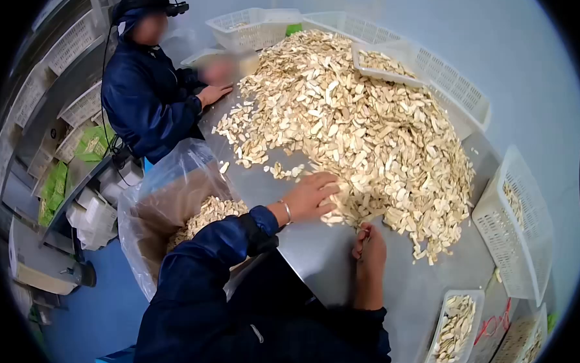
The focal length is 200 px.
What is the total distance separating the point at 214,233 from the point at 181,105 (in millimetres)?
496

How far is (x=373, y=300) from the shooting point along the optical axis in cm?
33.0

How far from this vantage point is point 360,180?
0.511 meters

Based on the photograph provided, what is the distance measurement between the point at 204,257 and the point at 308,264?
0.780 feet

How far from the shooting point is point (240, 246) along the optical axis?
0.363m

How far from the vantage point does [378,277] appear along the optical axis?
347mm

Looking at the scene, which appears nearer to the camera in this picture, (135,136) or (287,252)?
(287,252)

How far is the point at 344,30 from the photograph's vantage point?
100.3cm

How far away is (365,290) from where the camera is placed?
1.124ft

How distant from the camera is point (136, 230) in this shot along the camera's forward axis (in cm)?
53.4

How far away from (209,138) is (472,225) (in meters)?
0.962

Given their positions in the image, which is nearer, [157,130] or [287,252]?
[287,252]

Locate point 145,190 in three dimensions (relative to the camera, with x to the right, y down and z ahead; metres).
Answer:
(-0.532, 0.032, 0.590)

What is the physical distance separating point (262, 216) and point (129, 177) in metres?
1.241

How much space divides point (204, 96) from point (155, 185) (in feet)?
1.274

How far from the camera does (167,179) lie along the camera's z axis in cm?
66.5

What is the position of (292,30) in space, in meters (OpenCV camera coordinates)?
(0.013, -0.976, 1.007)

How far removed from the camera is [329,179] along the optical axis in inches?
19.46

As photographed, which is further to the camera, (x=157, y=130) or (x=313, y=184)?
(x=157, y=130)

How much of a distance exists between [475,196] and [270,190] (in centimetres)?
74.0

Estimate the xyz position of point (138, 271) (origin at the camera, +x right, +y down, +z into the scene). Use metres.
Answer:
(-0.483, 0.286, 0.444)
